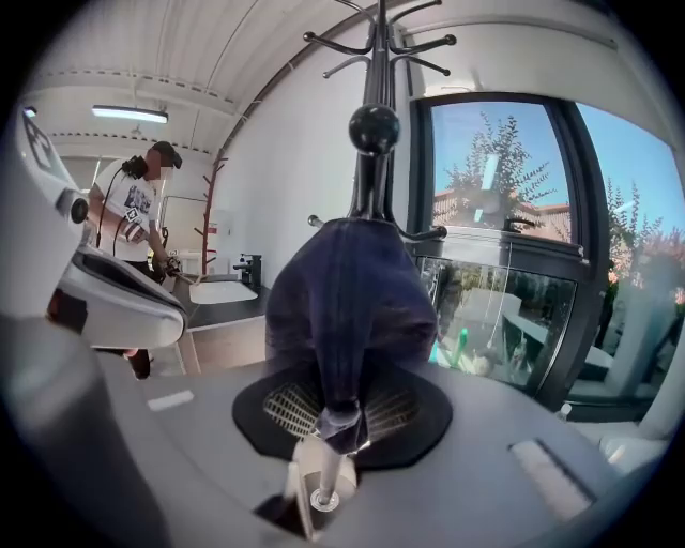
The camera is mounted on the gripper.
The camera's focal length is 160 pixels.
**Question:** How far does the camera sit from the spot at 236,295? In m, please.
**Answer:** about 0.659 m

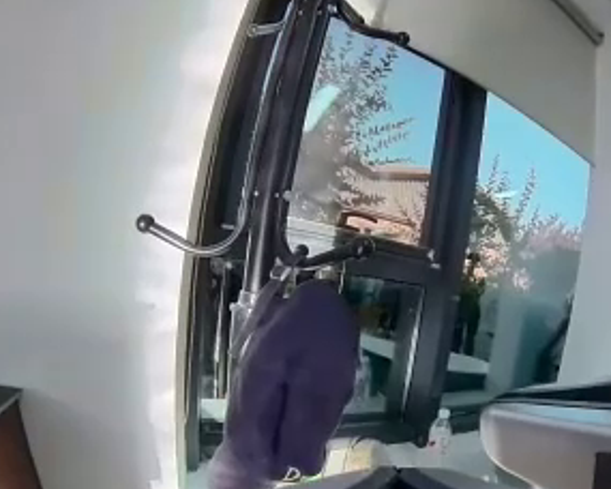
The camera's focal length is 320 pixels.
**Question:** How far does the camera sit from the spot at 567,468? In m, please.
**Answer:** about 0.061 m

